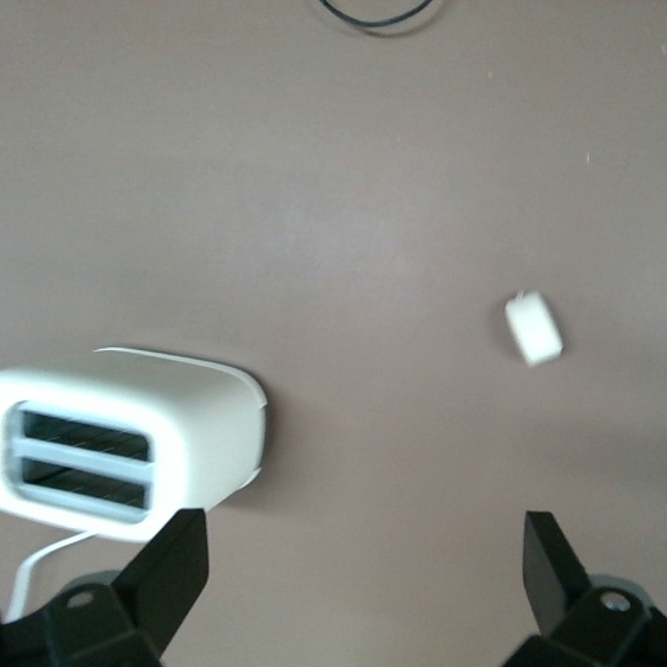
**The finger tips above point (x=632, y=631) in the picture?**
Yes

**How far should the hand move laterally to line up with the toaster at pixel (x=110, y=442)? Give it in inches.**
Left by 10 inches

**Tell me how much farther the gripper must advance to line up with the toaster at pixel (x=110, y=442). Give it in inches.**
12 inches

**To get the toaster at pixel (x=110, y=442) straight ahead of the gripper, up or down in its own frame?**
Down

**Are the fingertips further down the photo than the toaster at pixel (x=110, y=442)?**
Yes

